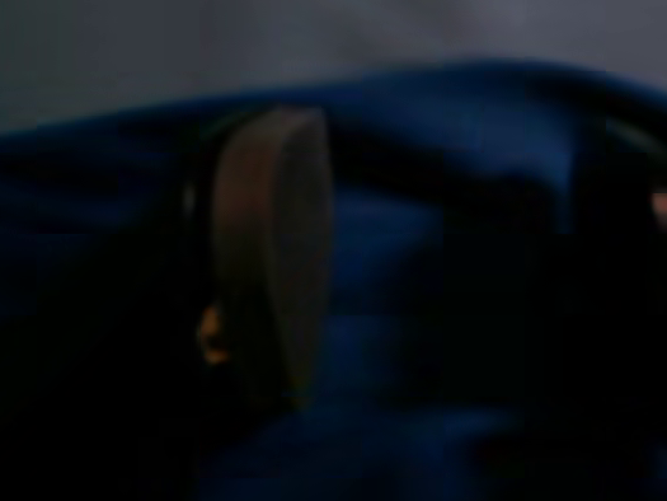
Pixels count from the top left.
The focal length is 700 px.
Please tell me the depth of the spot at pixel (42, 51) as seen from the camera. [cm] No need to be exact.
15 cm.
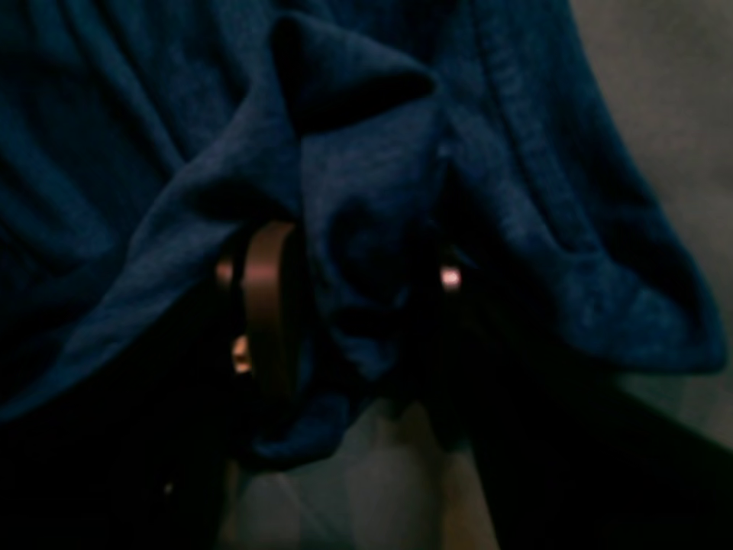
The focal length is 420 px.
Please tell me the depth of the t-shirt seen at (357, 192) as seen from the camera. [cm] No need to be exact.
9 cm.
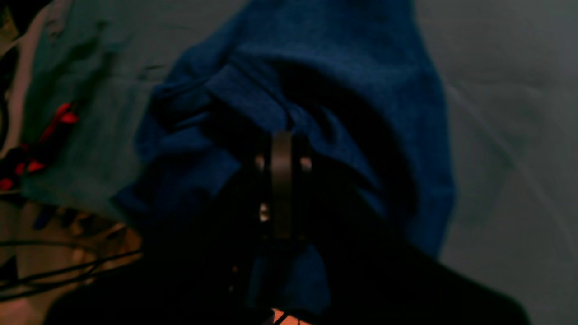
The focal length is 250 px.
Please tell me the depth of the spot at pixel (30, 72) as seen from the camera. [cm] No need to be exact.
42 cm.
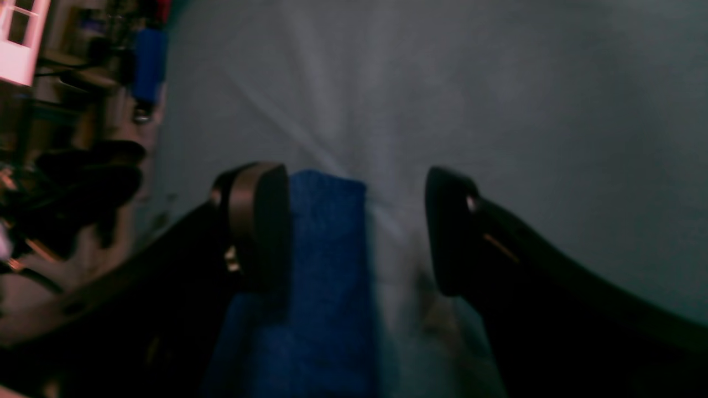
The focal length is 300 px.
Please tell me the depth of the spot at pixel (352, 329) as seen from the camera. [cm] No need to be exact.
15 cm.
